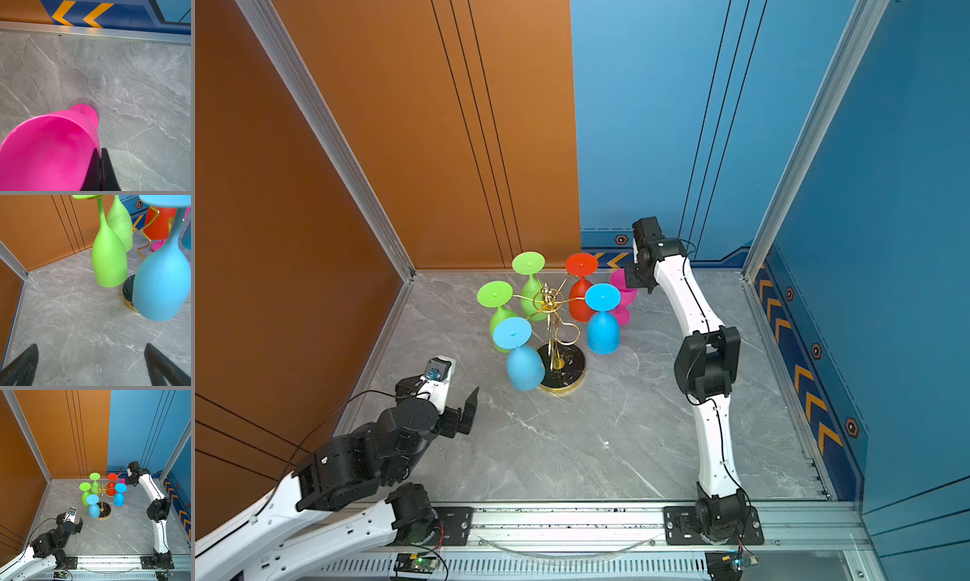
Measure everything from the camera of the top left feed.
Query: Could you estimate how far the back wall strip near <100, 35> is from the camera?
Result: I'd say 28.0 centimeters.
Query: From where this photo was taken, how far away is the point at <60, 73>?
Result: The depth is 27.3 centimeters.
Query: Give me the depth of the point at <47, 47>.
Result: That's 28.1 centimeters.
